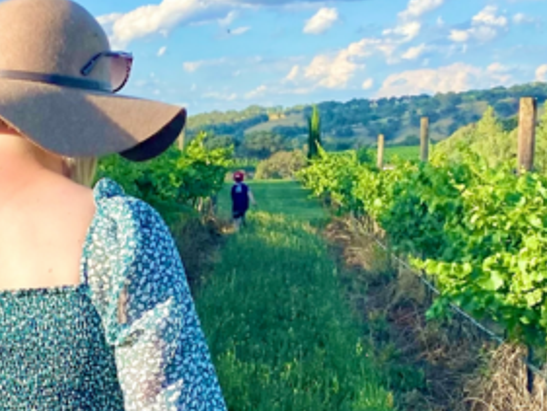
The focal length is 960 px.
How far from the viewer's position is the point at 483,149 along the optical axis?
4185cm

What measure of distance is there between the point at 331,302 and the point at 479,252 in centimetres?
252

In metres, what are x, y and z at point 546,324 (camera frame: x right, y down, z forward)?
(1.67, 0.74, 6.18)

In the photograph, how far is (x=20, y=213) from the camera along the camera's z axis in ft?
4.38

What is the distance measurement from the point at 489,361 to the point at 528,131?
14.0 feet

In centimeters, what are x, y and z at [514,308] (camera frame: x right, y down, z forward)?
(157, 68, 653)

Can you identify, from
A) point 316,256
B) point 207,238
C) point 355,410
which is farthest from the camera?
point 207,238

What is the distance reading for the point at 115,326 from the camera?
4.20 feet

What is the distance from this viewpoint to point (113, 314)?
1.27 meters

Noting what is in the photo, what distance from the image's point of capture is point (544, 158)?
35.6 m

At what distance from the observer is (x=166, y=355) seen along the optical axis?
127 centimetres

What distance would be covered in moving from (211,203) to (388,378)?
52.3 ft

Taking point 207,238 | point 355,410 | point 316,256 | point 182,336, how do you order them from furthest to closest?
1. point 207,238
2. point 316,256
3. point 355,410
4. point 182,336

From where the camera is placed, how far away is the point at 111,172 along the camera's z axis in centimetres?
1167

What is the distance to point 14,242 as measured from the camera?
132 cm

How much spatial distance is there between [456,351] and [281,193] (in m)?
37.8

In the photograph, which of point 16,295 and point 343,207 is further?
point 343,207

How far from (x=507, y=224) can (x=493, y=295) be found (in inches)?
30.6

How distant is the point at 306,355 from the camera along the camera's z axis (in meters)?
7.54

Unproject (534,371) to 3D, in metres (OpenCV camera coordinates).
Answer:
(1.65, 1.06, 6.37)

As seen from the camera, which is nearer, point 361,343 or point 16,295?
point 16,295

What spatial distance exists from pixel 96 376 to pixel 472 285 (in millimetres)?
5814

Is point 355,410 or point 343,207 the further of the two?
point 343,207
